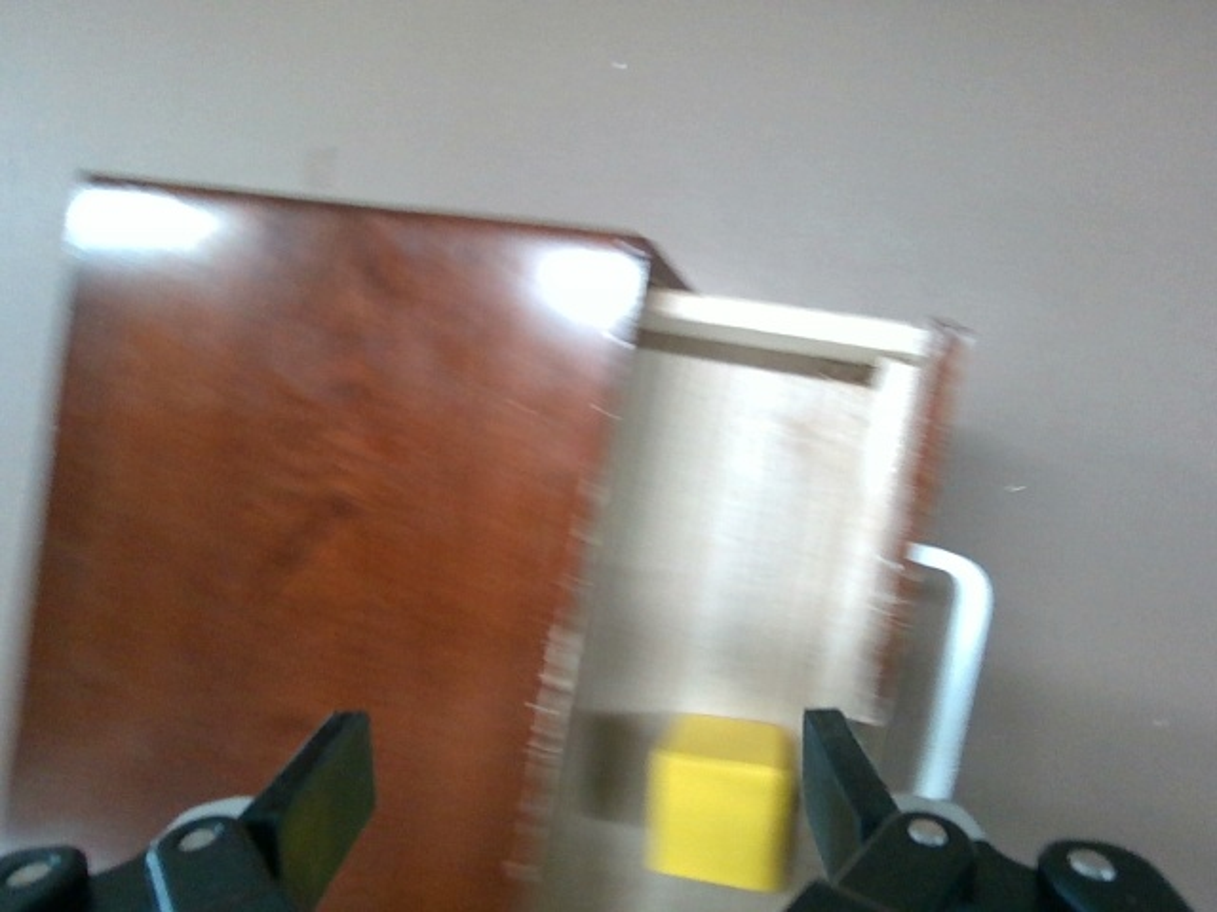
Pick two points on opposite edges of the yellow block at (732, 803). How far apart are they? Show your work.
Physical size ≈ 5.5 cm
Endpoints: (647, 795), (792, 810)
Size in pixels = √((792 - 647)² + (810 - 795)²) = 146 px
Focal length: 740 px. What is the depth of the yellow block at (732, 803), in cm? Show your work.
Distance from the camera = focal length × physical size / size in pixels = 740 × 5.5 / 146 = 27.9 cm
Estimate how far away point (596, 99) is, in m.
0.471
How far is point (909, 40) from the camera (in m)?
0.417
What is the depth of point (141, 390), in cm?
31.1
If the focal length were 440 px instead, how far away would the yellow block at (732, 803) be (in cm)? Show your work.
Distance from the camera = focal length × physical size / size in pixels = 440 × 5.5 / 146 = 16.6 cm
